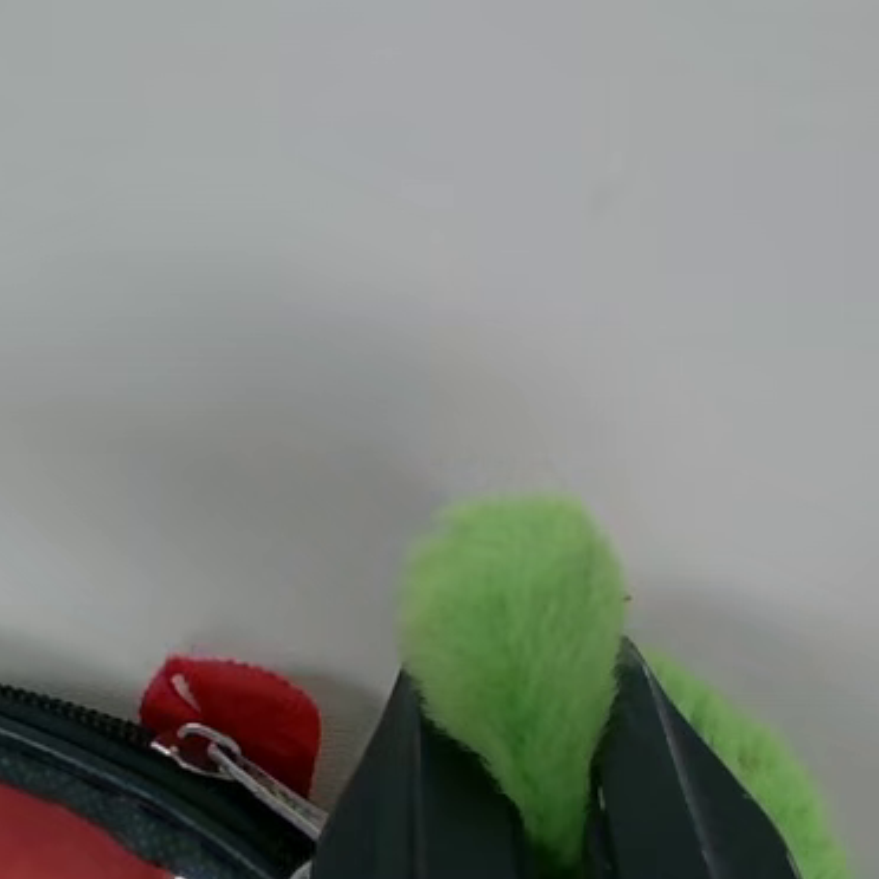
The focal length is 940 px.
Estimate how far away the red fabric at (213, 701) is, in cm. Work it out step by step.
Real span: about 2.2 cm
Edge pixels: (154, 676), (317, 746)
Apparent span = sqrt((317 - 154)^2 + (746 - 676)^2) = 177 px
Depth = focal length * real span / apparent span = 940 * 2.2 / 177 = 11.7 cm
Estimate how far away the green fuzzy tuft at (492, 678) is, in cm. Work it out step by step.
Real span: about 1.5 cm
Edge pixels: (406, 666), (612, 695)
Apparent span = sqrt((612 - 406)^2 + (695 - 666)^2) = 208 px
Depth = focal length * real span / apparent span = 940 * 1.5 / 208 = 6.8 cm
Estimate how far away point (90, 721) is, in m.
0.111
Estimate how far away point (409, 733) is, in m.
0.069
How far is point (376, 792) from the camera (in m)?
0.065
